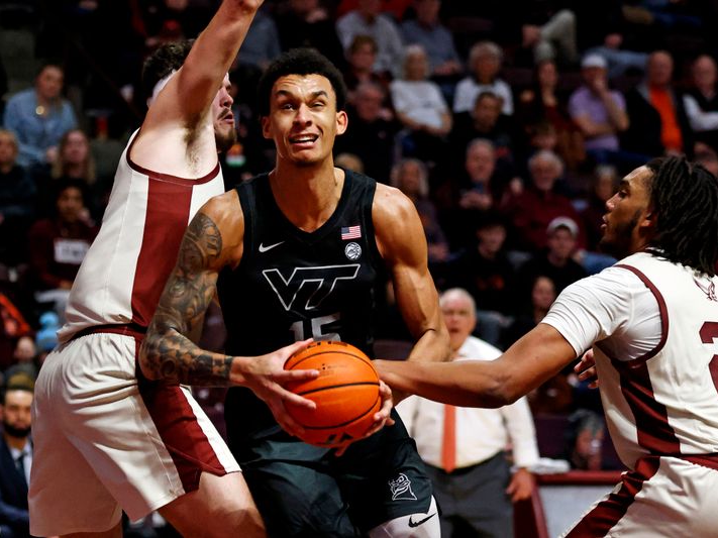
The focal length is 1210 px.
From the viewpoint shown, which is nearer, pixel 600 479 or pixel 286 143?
pixel 286 143

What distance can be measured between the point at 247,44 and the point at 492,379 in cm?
889

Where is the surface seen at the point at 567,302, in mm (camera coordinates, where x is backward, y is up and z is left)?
(-4064, -112, -697)

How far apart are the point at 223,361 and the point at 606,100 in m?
9.47

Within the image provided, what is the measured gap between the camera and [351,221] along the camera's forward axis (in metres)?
4.64

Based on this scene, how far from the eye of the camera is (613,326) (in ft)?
13.3

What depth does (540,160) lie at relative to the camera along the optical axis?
37.6ft

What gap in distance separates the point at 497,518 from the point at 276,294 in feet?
13.4

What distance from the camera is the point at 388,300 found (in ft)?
32.4

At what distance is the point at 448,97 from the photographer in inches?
506

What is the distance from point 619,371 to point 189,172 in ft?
5.78

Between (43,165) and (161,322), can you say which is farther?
(43,165)

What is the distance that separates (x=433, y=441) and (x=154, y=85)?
12.7ft

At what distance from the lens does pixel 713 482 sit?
157 inches

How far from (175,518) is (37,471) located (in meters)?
0.60

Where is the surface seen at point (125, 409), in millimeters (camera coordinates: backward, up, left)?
(-4355, -502, 835)

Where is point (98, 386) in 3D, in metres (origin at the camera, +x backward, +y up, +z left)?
(-4.36, -0.42, 0.93)

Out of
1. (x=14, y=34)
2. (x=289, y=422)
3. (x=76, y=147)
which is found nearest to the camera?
(x=289, y=422)

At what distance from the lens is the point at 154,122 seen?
4.59m

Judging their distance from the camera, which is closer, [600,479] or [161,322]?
[161,322]

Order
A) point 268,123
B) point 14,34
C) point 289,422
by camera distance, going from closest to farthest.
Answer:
point 289,422, point 268,123, point 14,34

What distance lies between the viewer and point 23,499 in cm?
845

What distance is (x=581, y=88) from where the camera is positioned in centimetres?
1296
